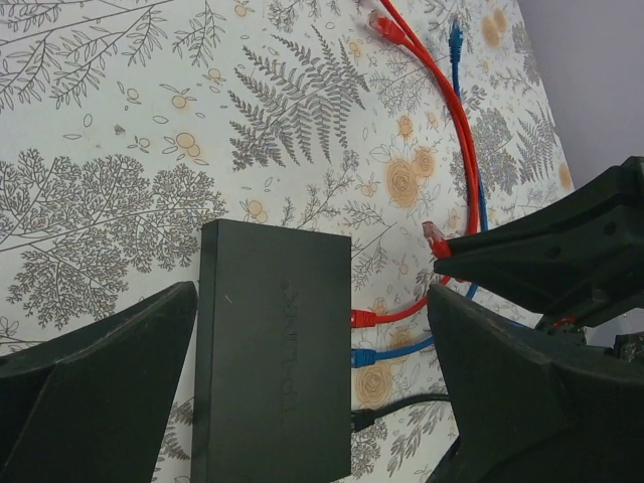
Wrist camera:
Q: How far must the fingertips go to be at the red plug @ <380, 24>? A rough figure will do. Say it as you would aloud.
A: thirty centimetres
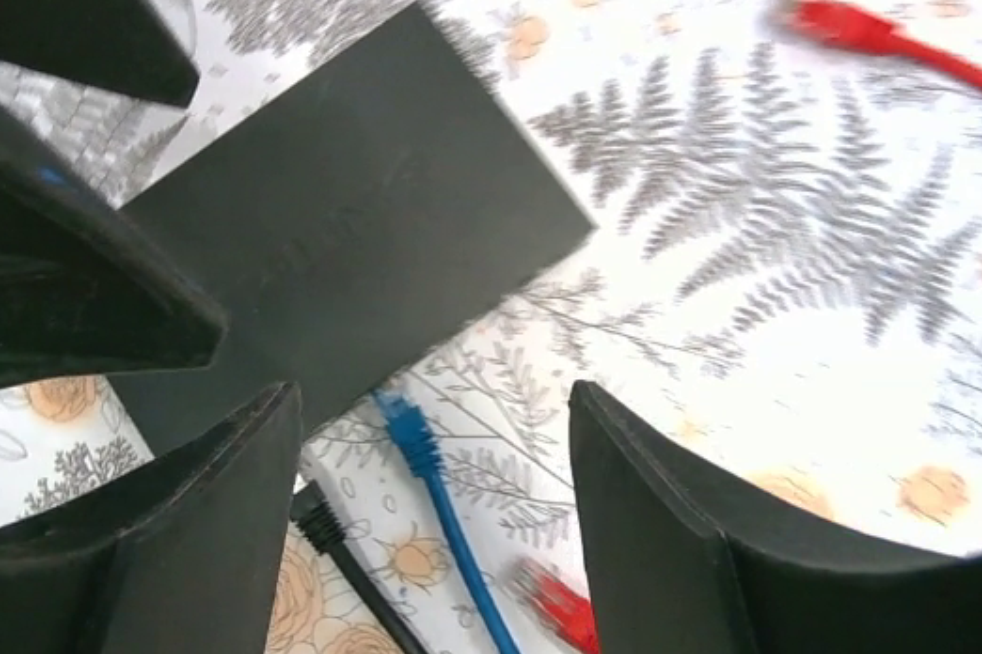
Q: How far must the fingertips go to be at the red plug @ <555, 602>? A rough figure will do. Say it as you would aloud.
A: twelve centimetres
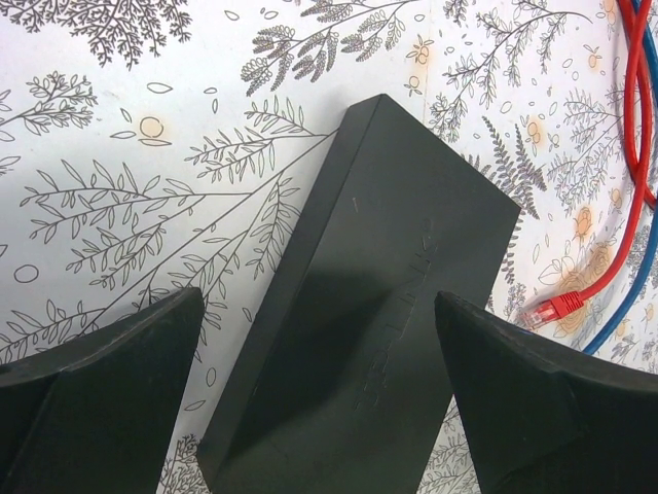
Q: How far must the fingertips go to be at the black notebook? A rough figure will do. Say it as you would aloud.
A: four centimetres
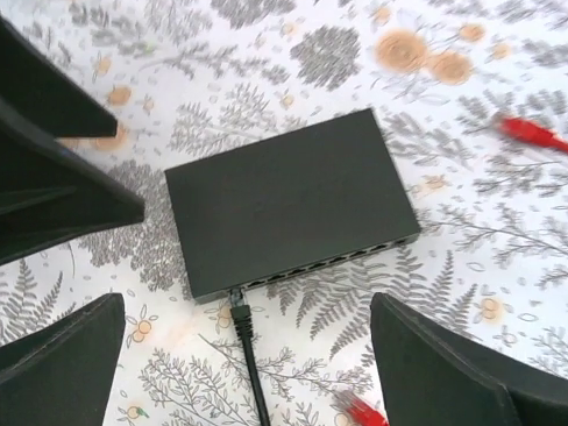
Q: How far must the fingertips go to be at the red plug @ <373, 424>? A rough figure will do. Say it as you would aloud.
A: eighteen centimetres
